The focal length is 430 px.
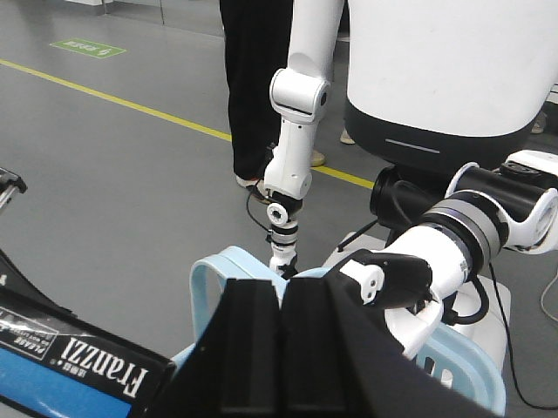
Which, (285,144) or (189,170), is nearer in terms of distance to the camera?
(285,144)

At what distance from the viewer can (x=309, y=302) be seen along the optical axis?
0.101 meters

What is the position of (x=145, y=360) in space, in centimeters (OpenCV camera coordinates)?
(-5.8, 7.2, 18.8)

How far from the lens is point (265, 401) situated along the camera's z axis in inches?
2.78

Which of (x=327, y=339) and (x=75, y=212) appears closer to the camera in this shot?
(x=327, y=339)

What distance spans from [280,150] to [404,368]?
2.480 ft

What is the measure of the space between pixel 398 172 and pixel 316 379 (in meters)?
0.674

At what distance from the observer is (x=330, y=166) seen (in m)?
2.094

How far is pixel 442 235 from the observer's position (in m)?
0.321

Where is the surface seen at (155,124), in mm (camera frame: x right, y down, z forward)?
(-707, -400, 2494)

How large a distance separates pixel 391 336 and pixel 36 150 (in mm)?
2381

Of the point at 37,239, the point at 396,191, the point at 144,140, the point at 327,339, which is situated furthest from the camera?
the point at 144,140

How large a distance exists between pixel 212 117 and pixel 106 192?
34.94 inches

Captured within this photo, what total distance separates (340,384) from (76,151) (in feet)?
7.869

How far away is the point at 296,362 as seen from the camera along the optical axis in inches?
3.23

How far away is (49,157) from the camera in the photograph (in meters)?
2.177

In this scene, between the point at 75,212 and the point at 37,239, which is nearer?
the point at 37,239

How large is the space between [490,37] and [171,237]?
1377 mm

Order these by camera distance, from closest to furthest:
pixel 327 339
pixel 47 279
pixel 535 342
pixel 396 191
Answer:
pixel 327 339, pixel 396 191, pixel 535 342, pixel 47 279

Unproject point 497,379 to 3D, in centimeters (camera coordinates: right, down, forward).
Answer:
(18.2, 15.4, 35.9)

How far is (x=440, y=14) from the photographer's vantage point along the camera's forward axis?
19.48 inches

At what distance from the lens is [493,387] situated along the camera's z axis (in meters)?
0.354

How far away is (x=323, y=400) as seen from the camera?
73 millimetres
